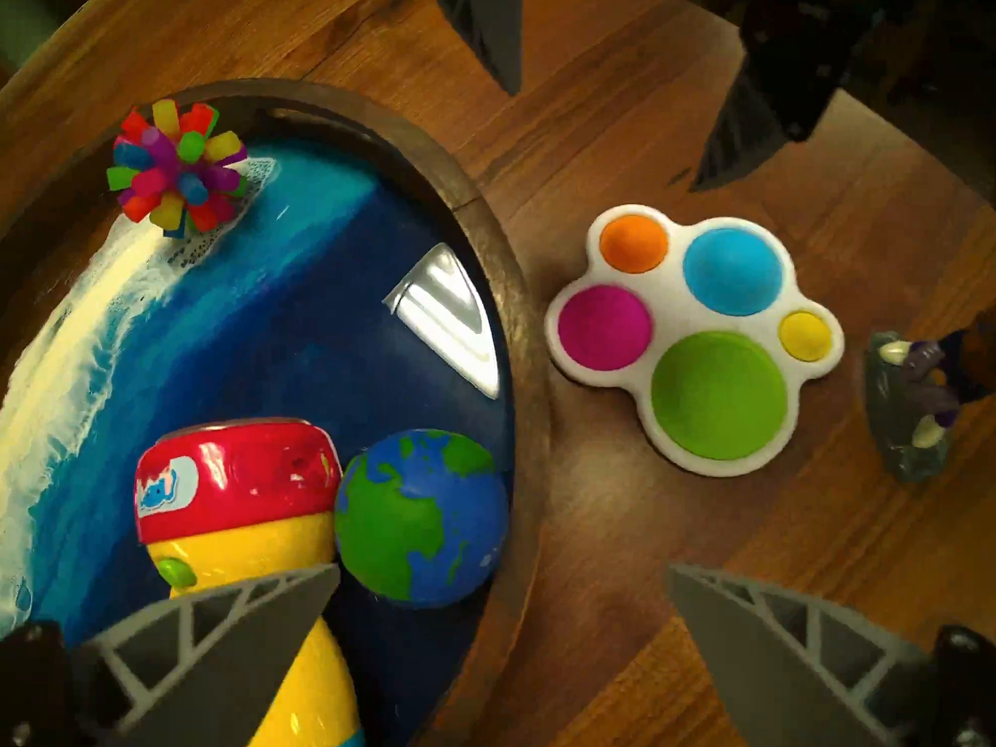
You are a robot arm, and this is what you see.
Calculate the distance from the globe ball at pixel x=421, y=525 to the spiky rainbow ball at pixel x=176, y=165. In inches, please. 8.8 in.
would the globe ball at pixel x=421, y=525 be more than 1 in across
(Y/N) Y.
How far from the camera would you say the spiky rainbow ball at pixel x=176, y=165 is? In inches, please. 8.5 in.
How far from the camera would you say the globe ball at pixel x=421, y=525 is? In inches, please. 6.0 in.
